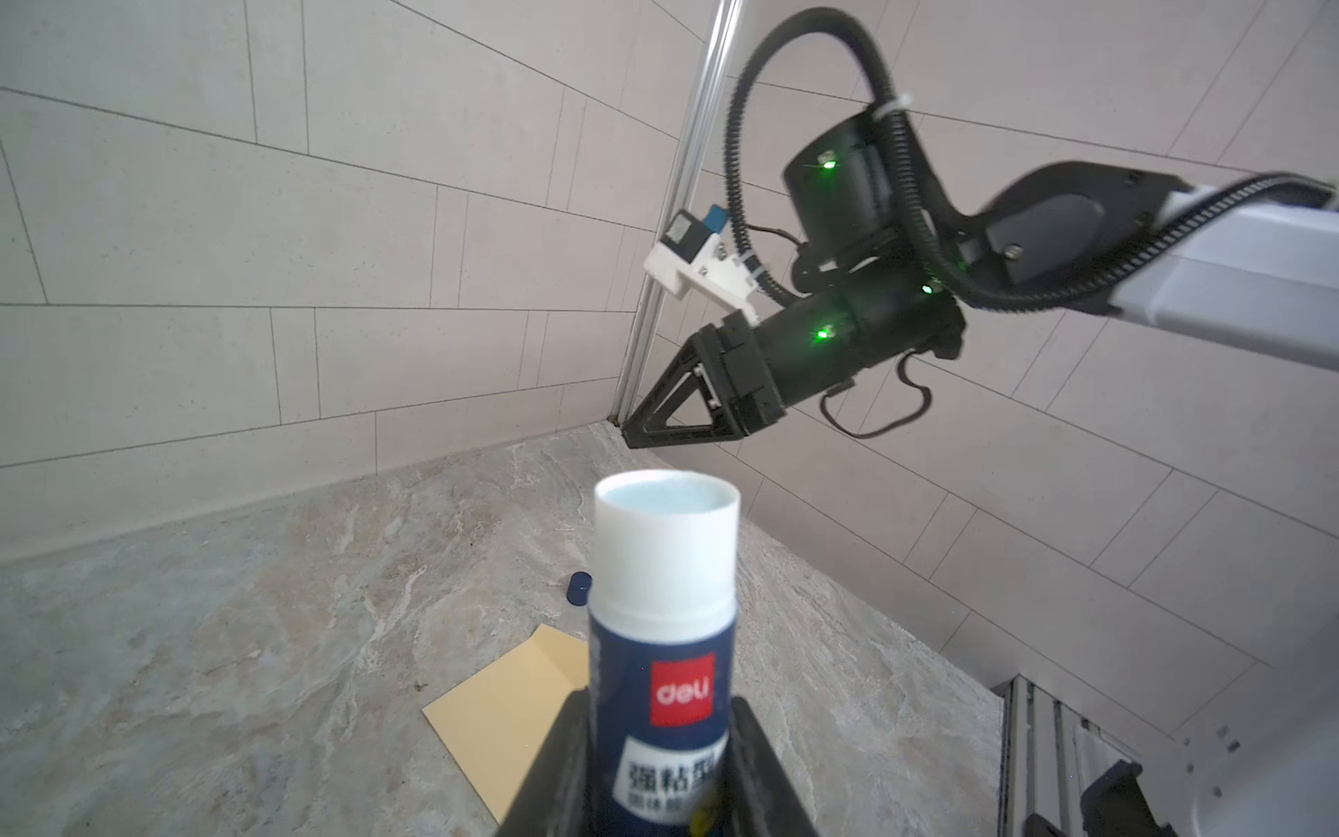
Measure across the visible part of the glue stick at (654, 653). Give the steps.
Real size ≈ 2.0 cm
Endpoints: (590, 652), (732, 655)
Size in pixels = √((732 - 590)² + (655 - 652)²) = 142 px
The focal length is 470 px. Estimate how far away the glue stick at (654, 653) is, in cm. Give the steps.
Depth = focal length · real size / size in pixels = 470 · 2.0 / 142 = 6.6 cm
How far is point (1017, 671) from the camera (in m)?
0.62
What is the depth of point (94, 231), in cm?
35.6
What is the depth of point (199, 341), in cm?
43.1
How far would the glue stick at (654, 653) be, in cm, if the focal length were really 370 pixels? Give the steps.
Depth = focal length · real size / size in pixels = 370 · 2.0 / 142 = 5.2 cm
